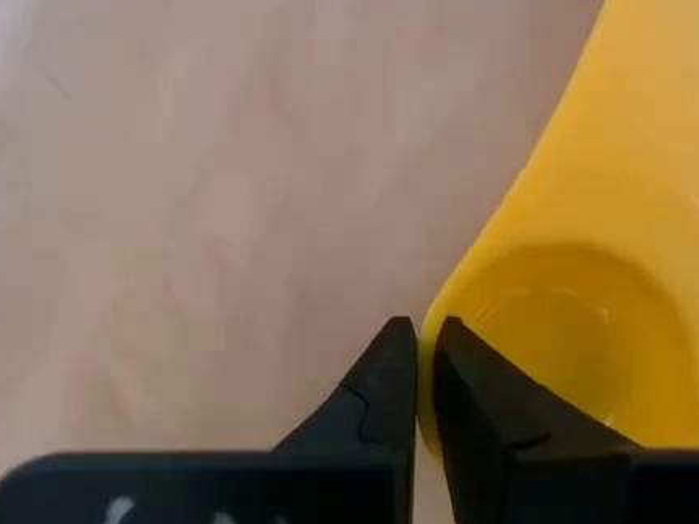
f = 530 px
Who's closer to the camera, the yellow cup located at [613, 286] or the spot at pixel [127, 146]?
yellow cup located at [613, 286]
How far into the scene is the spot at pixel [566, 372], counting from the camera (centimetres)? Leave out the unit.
11.0
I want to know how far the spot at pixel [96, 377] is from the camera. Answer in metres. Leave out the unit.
0.143
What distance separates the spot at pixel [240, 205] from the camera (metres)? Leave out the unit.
0.132
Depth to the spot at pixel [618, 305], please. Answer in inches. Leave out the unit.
4.3
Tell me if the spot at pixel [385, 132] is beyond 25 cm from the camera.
no
